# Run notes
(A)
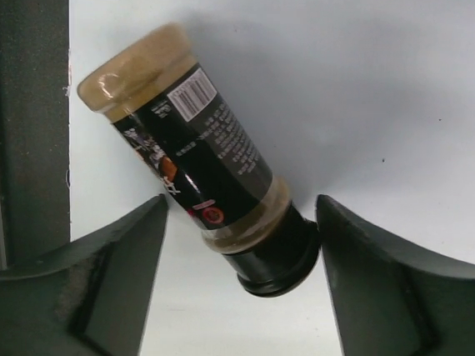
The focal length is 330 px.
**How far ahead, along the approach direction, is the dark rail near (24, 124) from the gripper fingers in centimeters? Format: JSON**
{"value_cm": 1.7}

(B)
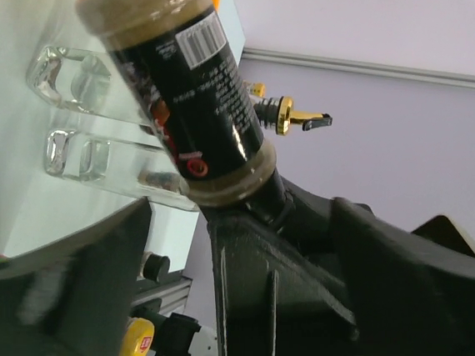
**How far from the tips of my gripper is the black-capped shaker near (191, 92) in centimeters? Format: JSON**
{"value_cm": 6.1}

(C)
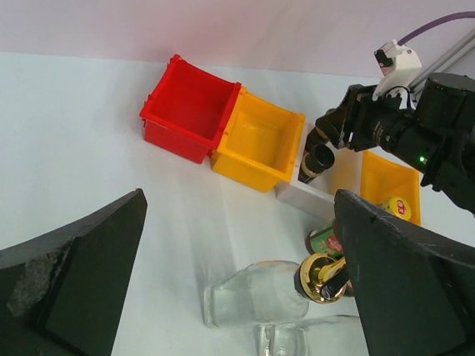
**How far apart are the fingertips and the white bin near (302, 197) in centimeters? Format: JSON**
{"value_cm": 39.1}

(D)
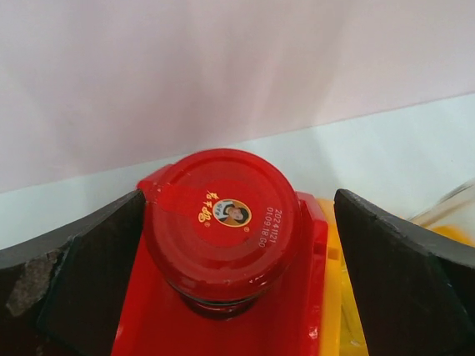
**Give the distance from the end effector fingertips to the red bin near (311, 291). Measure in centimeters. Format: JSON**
{"value_cm": 7.4}

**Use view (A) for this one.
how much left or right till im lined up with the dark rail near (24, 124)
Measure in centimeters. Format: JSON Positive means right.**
{"right_cm": -9.1}

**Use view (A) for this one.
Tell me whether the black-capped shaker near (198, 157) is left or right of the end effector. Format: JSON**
{"value": "left"}

